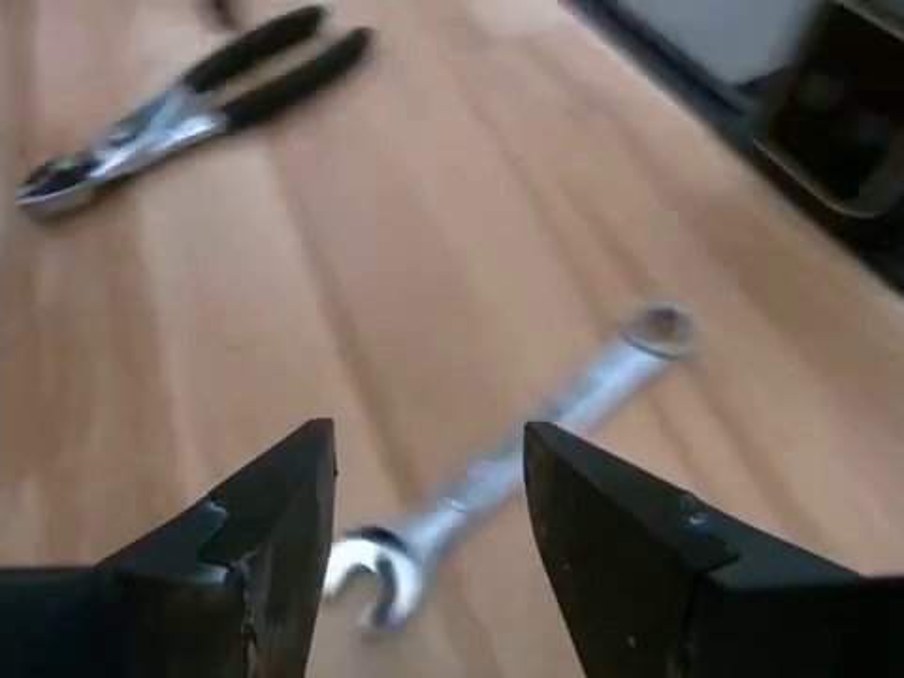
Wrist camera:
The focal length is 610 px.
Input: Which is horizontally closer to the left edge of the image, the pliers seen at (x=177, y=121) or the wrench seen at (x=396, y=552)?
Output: the pliers
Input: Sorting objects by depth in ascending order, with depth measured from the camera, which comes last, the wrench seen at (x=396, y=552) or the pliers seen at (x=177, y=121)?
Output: the pliers
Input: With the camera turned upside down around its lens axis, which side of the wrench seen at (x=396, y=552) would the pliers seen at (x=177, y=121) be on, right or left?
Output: right
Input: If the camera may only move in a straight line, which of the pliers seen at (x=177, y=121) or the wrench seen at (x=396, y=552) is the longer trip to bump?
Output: the pliers
